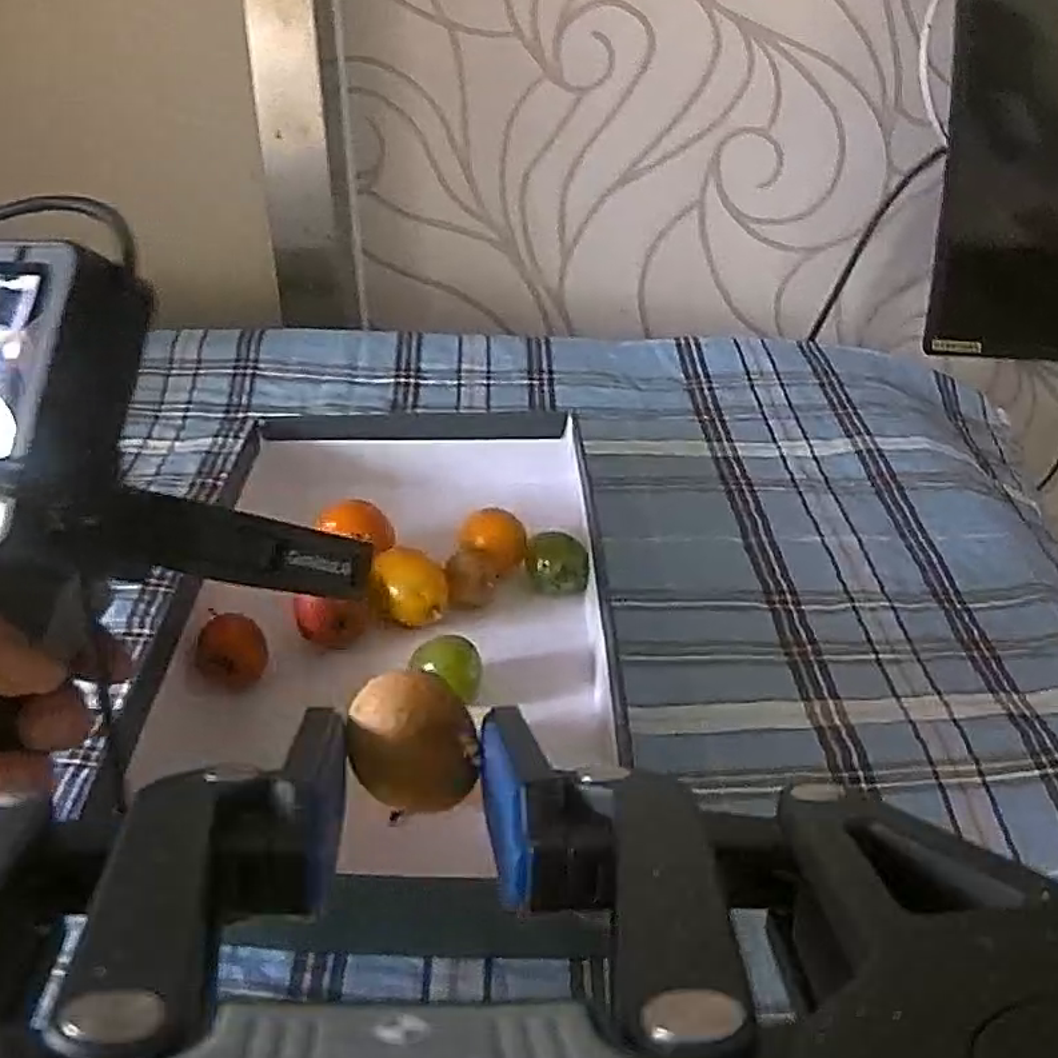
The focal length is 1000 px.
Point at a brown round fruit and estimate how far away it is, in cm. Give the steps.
Location: (411, 758)
Endpoints: (403, 670), (416, 813)
Apparent span = sqrt((416 - 403)^2 + (813 - 670)^2) = 144 px
Actual span ≈ 2.0 cm
Distance from the camera = focal length * actual span / apparent span = 1000 * 2.0 / 144 = 13.9 cm
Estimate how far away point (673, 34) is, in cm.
66.7
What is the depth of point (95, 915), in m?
0.067
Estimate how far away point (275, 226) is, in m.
0.728
